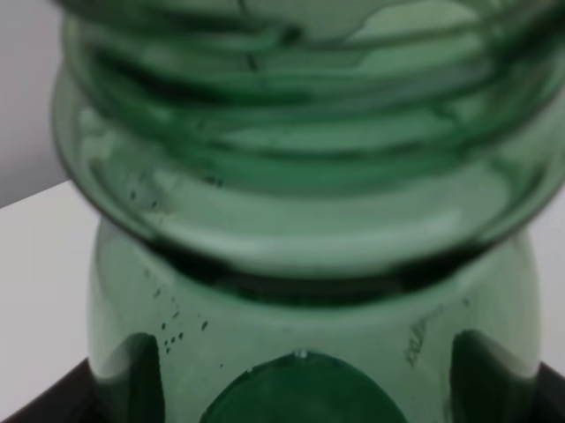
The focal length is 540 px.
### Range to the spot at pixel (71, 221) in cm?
30.8 centimetres

